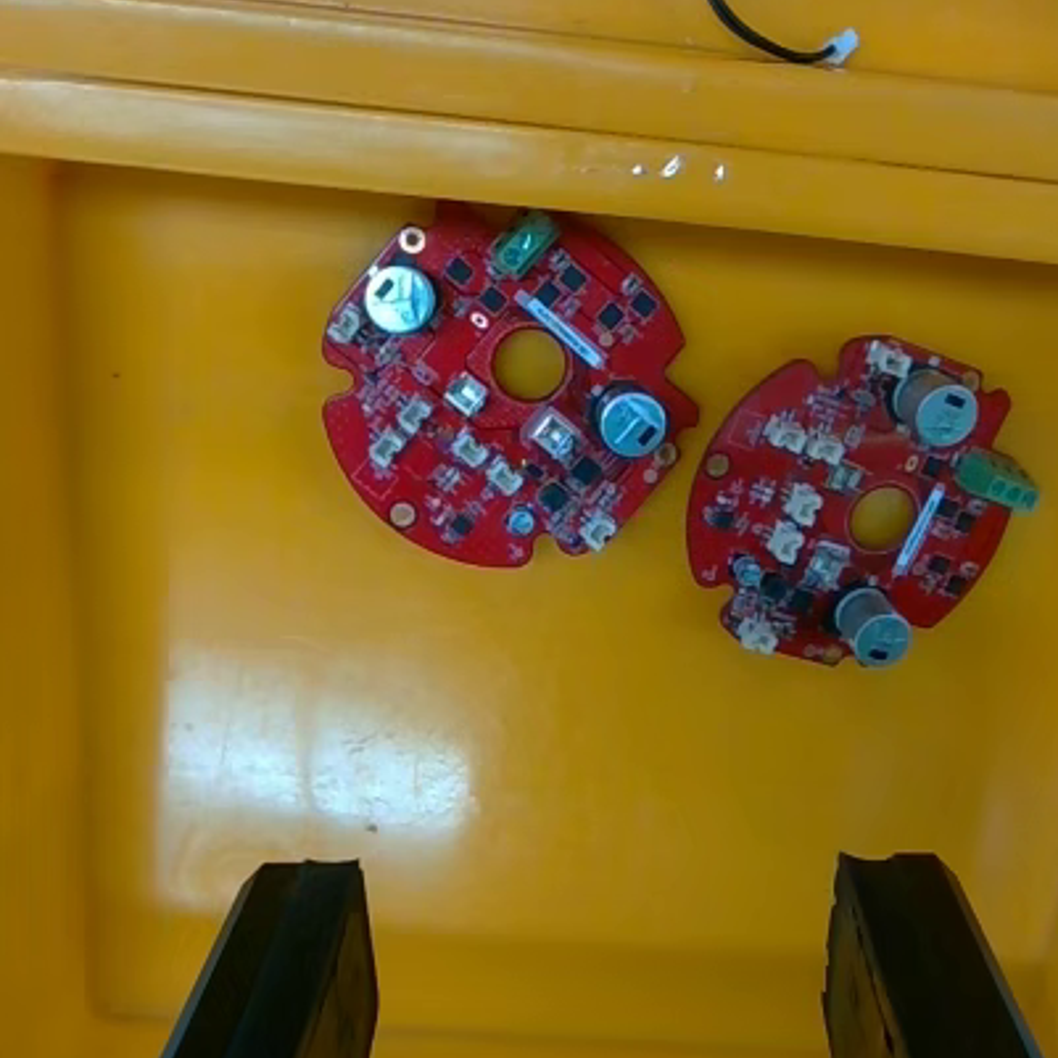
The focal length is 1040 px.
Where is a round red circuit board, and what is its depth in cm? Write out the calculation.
Location: (423, 423)
Opposite edges: (366, 269), (639, 502)
Span in the image = sqrt((639 - 366)**2 + (502 - 269)**2) = 359 px
Real span ~ 9.0 cm
Depth = focal length * real span / span in the image = 1040 * 9.0 / 359 = 26.1 cm
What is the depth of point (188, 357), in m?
0.27
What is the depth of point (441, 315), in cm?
25.8
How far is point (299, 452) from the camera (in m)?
0.28
